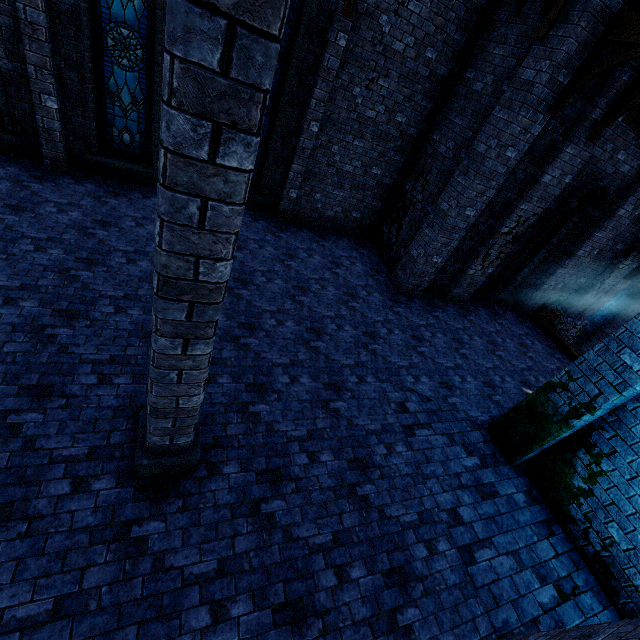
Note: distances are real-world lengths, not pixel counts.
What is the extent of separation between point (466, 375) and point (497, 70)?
7.44m

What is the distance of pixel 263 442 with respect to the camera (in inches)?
194

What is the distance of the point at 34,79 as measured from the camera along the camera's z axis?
6.83 metres

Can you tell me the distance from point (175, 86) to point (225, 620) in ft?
15.3

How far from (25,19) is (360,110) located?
7381mm

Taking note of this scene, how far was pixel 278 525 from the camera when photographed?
4.19 meters

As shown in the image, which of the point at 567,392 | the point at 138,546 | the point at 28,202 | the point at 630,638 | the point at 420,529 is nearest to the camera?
the point at 630,638

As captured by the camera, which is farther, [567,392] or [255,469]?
[567,392]

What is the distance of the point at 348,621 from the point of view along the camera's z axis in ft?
12.3

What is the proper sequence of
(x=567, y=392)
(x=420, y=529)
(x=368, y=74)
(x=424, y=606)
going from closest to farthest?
(x=424, y=606) < (x=420, y=529) < (x=567, y=392) < (x=368, y=74)

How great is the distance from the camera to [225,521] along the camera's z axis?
13.2 feet

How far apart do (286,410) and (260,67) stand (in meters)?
4.83

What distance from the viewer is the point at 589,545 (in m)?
5.39

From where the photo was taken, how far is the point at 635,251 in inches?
456

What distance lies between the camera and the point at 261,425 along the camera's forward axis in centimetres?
512

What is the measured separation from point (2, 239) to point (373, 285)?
8.43m

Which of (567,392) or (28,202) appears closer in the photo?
(567,392)

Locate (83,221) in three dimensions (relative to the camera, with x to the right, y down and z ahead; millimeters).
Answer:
(-5237, -2181, 7086)

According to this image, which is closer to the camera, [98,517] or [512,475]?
[98,517]

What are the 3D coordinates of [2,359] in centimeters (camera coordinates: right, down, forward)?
(-440, 55, 443)

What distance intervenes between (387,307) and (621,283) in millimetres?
10987

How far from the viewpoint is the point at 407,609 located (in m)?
4.04

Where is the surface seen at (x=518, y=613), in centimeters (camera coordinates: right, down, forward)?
(279, 413, 450)
